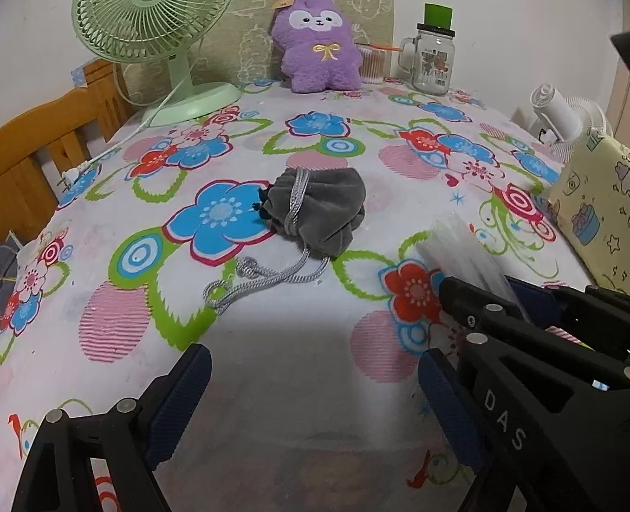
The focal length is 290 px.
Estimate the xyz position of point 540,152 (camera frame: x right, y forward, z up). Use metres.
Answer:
(0.340, 0.311, 0.161)

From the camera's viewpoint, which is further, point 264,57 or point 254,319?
point 264,57

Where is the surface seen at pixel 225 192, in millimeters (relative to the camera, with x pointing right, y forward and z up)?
(-71, 216, 51)

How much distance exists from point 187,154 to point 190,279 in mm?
176

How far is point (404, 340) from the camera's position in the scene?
13.1 cm

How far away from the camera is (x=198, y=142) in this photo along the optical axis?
290 millimetres

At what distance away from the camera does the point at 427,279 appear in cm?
15.6

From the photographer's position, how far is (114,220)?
0.653 feet

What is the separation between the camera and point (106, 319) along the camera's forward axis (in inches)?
5.38

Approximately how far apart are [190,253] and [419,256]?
5.70 inches

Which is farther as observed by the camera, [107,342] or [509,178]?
[509,178]

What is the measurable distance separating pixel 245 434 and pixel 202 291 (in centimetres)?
8.2

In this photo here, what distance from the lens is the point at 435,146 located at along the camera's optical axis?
27.5cm

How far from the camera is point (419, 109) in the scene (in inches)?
14.46

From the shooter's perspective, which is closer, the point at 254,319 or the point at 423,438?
the point at 423,438

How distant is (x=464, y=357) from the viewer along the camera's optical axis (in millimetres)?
73

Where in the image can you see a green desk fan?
[157, 15]

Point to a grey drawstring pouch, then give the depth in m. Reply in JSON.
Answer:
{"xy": [320, 210], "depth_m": 0.151}

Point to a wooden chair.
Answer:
(9, 177)

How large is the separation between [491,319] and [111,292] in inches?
8.04
